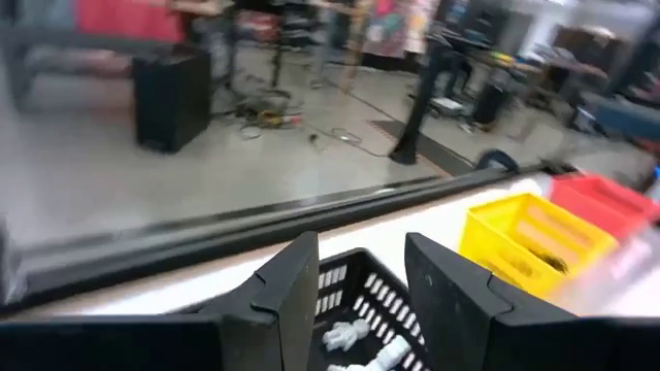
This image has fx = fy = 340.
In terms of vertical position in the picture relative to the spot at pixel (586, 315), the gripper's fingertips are further up.
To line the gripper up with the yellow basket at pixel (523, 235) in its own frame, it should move 23.6cm right and 14.9cm down.
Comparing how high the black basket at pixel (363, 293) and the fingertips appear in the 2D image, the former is lower.
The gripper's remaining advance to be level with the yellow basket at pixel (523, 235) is 28.9cm.
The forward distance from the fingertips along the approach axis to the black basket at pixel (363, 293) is 12.0cm.
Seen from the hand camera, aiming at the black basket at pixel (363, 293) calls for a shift down.
